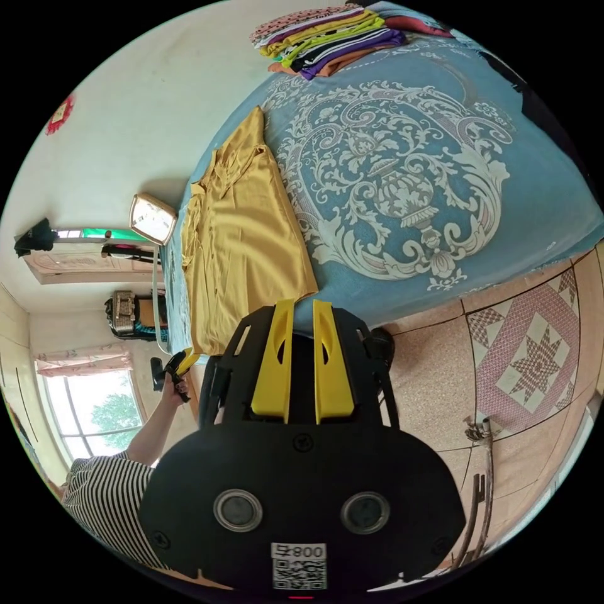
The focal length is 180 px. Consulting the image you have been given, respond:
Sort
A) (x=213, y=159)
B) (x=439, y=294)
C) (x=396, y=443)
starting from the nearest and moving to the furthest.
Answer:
(x=396, y=443), (x=439, y=294), (x=213, y=159)

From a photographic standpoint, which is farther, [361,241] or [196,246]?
[196,246]

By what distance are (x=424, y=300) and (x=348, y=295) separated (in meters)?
0.13

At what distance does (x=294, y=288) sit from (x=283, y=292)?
0.03m

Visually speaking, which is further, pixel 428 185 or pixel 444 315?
pixel 444 315

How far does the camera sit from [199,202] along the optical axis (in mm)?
652

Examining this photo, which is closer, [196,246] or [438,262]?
[438,262]

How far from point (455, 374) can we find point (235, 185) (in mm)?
1097

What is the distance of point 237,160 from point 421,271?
62.1cm

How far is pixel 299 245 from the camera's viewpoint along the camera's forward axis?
0.896 feet

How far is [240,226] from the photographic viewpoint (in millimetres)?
411

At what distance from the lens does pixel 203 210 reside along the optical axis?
619 mm

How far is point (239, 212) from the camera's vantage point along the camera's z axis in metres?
0.42

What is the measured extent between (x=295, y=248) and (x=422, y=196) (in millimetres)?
202

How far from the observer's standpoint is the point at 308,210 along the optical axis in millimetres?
275

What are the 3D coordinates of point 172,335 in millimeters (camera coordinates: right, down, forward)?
(-957, 210, 1052)

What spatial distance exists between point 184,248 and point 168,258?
0.57m

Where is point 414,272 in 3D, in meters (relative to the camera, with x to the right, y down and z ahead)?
(0.138, -0.043, 0.192)

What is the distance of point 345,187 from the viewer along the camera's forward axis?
0.751 ft

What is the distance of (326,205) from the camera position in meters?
0.25

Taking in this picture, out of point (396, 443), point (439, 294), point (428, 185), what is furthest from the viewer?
point (439, 294)

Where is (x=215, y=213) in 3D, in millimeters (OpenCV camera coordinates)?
(-310, -323, 519)

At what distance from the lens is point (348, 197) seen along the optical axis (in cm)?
22.6
